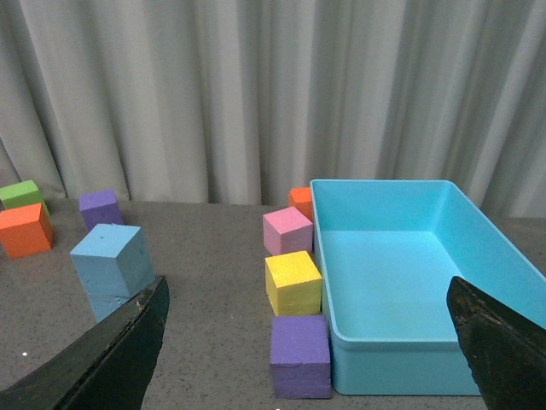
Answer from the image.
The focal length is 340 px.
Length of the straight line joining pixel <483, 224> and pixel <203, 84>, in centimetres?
Around 51.2 cm, point to point.
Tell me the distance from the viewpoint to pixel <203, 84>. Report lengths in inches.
The depth is 24.5 in.
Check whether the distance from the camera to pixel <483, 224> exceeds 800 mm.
No
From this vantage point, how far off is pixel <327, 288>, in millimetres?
349 mm from the camera.
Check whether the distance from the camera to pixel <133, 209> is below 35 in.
Yes
